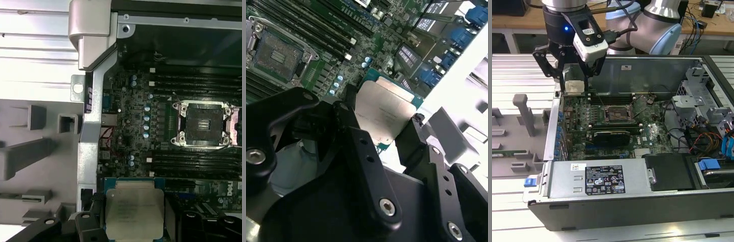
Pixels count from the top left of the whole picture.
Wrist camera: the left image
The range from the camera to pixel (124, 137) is 0.317 m.
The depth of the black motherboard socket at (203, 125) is 0.313 m.
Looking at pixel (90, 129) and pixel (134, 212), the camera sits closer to pixel (134, 212).
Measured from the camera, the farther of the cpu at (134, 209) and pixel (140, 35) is pixel (140, 35).
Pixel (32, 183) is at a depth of 0.331 m.
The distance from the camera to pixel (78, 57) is 0.175 m.
